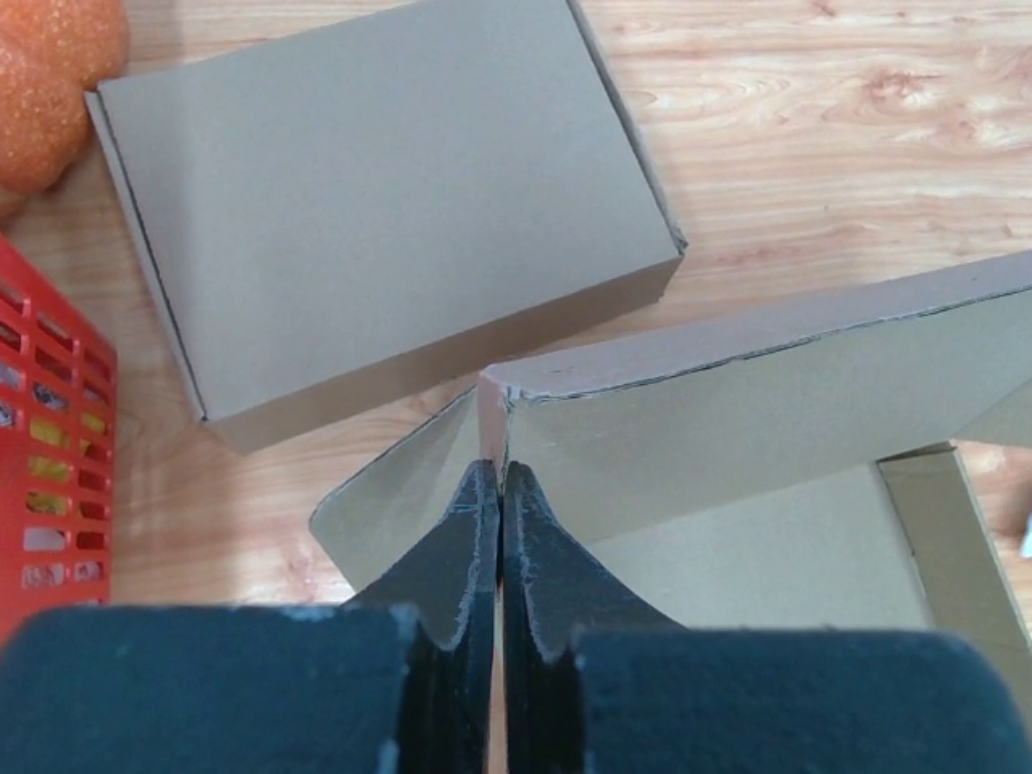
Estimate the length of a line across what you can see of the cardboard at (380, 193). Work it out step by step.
True span ≈ 26.0 cm
Opposite edges: (148, 277), (622, 106)
Span in pixels = √((622 - 148)² + (277 - 106)²) = 504 px
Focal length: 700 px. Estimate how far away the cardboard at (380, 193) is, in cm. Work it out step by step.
Depth = focal length · true span / span in pixels = 700 · 26.0 / 504 = 36.1 cm
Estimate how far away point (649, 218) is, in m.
0.369
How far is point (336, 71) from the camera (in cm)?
36.4
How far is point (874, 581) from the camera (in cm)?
40.8
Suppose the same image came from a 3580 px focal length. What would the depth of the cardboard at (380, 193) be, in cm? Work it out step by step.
Depth = focal length · true span / span in pixels = 3580 · 26.0 / 504 = 184.7 cm
